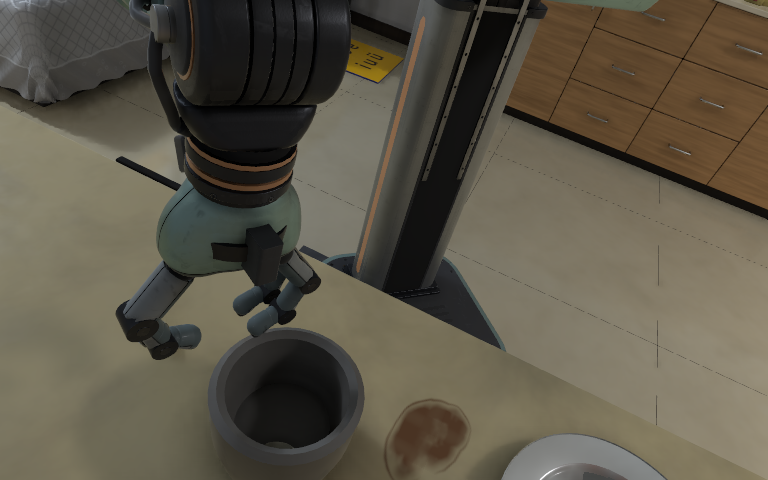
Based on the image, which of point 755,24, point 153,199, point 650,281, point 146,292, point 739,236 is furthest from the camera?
point 739,236

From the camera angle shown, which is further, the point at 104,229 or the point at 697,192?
the point at 697,192

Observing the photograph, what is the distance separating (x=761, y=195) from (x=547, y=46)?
1.246 m

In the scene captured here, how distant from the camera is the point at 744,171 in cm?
246.1

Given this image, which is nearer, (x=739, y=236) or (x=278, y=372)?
(x=278, y=372)

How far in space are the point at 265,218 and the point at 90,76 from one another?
6.910ft

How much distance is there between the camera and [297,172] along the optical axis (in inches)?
79.85

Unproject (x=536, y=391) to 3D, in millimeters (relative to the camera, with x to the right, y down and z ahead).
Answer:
(161, 160, 549)

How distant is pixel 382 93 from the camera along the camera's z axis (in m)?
2.694

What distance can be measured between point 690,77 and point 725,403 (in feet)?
4.806

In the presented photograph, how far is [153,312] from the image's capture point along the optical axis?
319mm

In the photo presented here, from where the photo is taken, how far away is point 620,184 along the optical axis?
252.9 cm

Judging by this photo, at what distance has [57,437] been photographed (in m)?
0.413

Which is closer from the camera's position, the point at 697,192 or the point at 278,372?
the point at 278,372

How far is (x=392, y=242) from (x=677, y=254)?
1.589 metres

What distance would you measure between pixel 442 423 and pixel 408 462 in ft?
0.177

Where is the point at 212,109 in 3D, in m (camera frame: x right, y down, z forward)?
(-0.082, -0.062, 0.248)

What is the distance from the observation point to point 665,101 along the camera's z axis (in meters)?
2.433

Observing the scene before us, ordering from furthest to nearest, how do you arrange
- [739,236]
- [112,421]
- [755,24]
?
[739,236] → [755,24] → [112,421]

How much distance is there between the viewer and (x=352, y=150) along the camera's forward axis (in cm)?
223.1

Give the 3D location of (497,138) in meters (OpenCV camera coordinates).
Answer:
(0.568, -0.508, 2.603)

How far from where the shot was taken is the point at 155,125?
205.3 centimetres

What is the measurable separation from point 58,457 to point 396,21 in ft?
10.530
